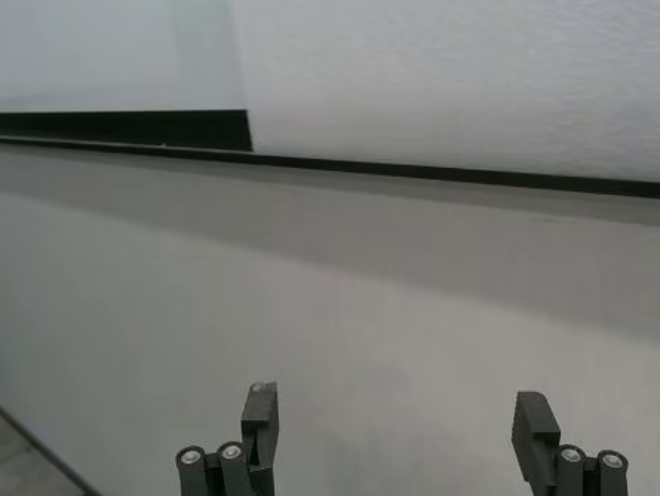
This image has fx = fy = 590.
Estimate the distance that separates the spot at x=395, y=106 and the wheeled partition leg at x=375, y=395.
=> Wheeled partition leg not found
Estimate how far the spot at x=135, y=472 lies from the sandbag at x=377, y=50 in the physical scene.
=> Sandbag not visible
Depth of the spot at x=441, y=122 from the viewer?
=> Approximately 468 mm
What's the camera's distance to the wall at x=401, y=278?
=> Approximately 563 mm
